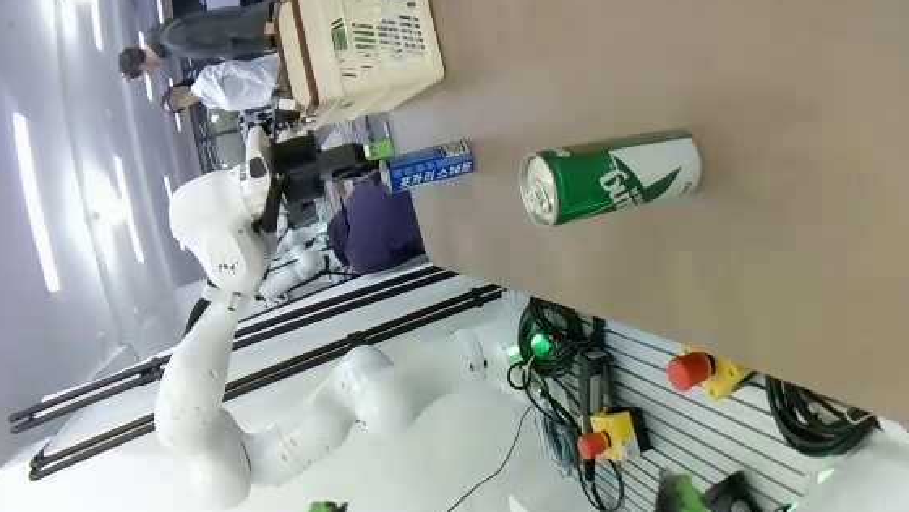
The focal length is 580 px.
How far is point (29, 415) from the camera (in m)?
1.44
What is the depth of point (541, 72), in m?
0.58
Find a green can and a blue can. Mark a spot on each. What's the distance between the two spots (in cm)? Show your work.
Green can: at (611, 179), depth ~ 38.4 cm
Blue can: at (431, 167), depth ~ 82.0 cm
Offset across the image ~ 23.0 cm
Depth offset = 82.0 - 38.4 = 43.6 cm
Total distance = sqrt(offset across the image**2 + depth offset**2) = sqrt(23.0**2 + 43.6**2) = 49.3 cm
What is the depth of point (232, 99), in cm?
316.7
